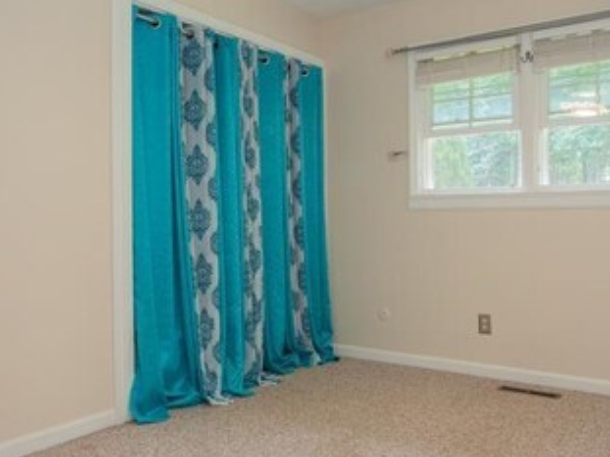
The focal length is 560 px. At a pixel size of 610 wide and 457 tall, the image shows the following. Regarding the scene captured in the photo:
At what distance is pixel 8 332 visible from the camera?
2.50 meters

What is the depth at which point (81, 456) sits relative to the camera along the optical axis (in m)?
2.50

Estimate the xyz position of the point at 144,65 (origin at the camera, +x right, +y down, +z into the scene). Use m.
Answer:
(-0.83, -0.85, 2.99)

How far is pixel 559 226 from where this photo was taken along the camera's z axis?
3.26 metres

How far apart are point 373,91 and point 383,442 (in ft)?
7.94

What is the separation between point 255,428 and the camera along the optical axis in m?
2.77

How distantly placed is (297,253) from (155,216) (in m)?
1.23

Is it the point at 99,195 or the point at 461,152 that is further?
the point at 461,152

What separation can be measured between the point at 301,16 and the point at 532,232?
7.28 ft

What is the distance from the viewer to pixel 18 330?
2.54 m

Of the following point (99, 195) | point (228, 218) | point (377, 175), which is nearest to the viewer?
point (99, 195)

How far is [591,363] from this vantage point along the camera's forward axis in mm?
3169

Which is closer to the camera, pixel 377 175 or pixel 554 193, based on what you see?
pixel 554 193

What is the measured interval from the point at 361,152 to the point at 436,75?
0.74 meters

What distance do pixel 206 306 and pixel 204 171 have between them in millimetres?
768

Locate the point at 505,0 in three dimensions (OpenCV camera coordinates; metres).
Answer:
(1.25, -1.42, 3.42)

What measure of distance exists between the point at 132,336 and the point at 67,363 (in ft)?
1.10

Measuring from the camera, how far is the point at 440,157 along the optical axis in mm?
3787

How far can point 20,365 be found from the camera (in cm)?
254

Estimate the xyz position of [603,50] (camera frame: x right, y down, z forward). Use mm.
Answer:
(1704, -1017, 3086)

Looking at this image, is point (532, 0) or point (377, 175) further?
point (377, 175)

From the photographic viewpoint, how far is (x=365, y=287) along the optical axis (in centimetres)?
405

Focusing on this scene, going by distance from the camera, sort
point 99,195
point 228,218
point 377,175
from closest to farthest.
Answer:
point 99,195 → point 228,218 → point 377,175
